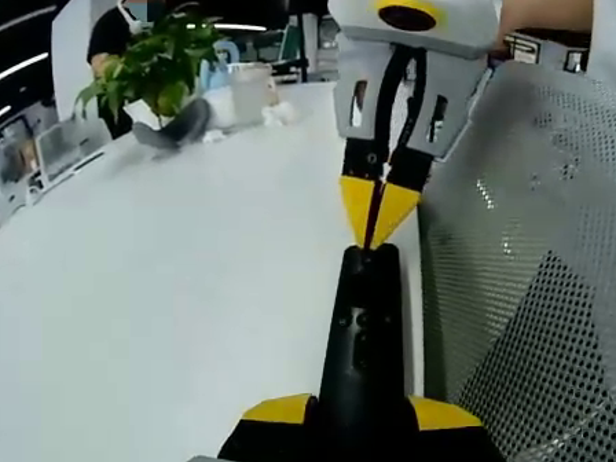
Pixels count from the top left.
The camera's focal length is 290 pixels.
| camera range gap the spot at (443,290) over the spot at (193,431) | 2.7 in |
| distance from the spot at (477,73) to the spot at (147,142) | 21.7 in |
| Euclidean the spot at (358,11)–the spot at (333,334) | 6.0 in |
| camera depth of the spot at (384,136) | 6.2 in |
